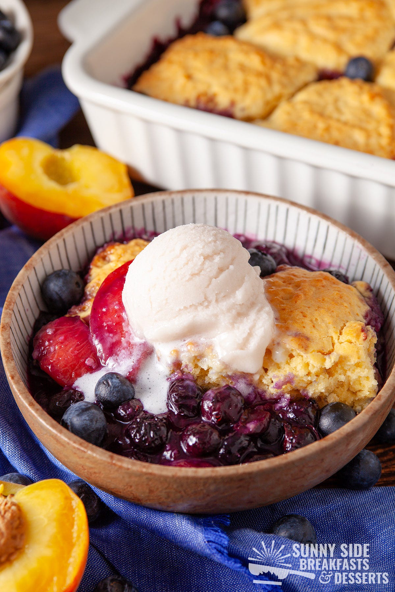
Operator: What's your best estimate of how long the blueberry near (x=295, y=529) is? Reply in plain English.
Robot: It's about 0.6 inches long.
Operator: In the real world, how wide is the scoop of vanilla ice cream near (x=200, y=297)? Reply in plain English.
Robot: I'd estimate 2.2 inches.
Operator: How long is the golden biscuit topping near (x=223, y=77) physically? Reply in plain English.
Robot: My estimate is 3.3 inches.
